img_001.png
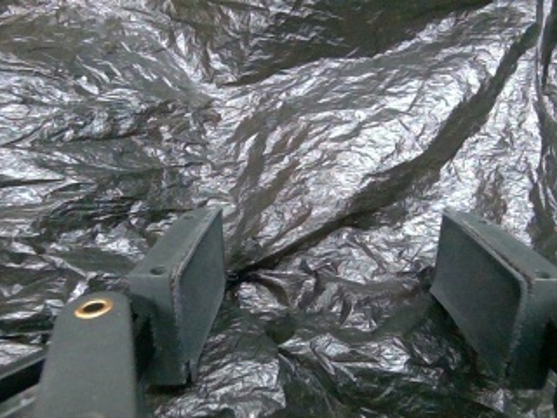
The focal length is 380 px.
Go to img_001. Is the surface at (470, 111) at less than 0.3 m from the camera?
Yes
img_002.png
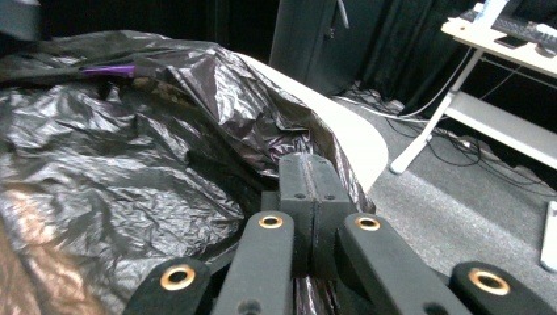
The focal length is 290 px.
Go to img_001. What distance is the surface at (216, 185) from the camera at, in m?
Around 0.130 m
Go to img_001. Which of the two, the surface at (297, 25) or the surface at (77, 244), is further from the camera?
The surface at (297, 25)
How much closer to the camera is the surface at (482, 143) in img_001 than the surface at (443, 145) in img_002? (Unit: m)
1.668 m
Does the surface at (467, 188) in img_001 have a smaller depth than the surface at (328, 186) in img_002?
No
